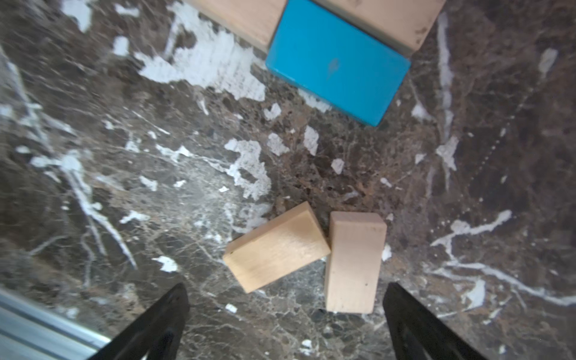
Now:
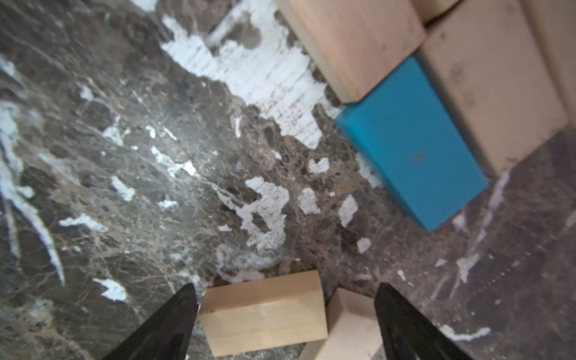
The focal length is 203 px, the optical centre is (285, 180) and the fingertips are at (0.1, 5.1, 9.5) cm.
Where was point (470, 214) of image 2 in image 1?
[426, 101]
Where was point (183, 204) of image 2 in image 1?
[189, 180]
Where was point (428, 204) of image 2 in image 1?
[363, 101]
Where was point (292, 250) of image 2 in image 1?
[280, 190]
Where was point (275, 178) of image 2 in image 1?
[244, 135]
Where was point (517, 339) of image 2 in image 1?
[551, 214]
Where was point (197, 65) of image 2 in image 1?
[164, 75]
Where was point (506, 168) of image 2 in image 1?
[420, 40]
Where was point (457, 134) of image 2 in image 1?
[360, 32]
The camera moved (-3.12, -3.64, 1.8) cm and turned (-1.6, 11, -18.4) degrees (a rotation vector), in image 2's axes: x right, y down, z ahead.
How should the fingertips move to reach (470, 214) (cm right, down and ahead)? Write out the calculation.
Same point in image 1: (426, 101)
Lens distortion: small
With the camera's turn undone = (426, 101) rotated by (1.6, -11, 18.4) degrees = (392, 142)
Parallax in x = 392 - 470 = -78 px
Pixels from centre = 392 - 285 = 107 px
Depth = (focal length * move right - pixels from centre * move ahead) / parallax = (203 * (-3.12) - 107 * 1.8) / (-78) = (-633.36 - 192.6) / (-78) = -825.96 / (-78) = 10.6 cm
Right of the camera = (x - centre x) * depth / focal length = (470 - 285) * 10.6 / 203 = 9.7 cm
Down from the camera = (y - centre y) * depth / focal length = (214 - 180) * 10.6 / 203 = 1.8 cm
Offset = (right, down, depth) - fingertips = (9.7, 1.8, 10.6) - (0.1, 5.1, 9.5) = (9.6, -3.3, 1.1) cm
Between the fingers? no
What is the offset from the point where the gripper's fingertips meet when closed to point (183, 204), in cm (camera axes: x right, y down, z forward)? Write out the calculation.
Same point in image 1: (189, 180)
Lens distortion: small
With the camera's turn undone = (189, 180) rotated by (1.6, -11, 18.4) degrees = (143, 133)
Parallax in y = 133 - 204 = -71 px
Pixels from centre = 133 - 180 = -47 px
Depth = (focal length * move down - pixels from centre * move ahead) / parallax = (203 * (-3.64) - (-47) * 1.8) / (-71) = (-738.92 - (-84.6)) / (-71) = -654.32 / (-71) = 9.2 cm
Right of the camera = (x - centre x) * depth / focal length = (183 - 285) * 9.2 / 203 = -4.6 cm
Down from the camera = (y - centre y) * depth / focal length = (204 - 180) * 9.2 / 203 = 1.1 cm
Offset = (right, down, depth) - fingertips = (-4.6, 1.1, 9.2) - (0.1, 5.1, 9.5) = (-4.7, -4.0, -0.3) cm
Between the fingers? no
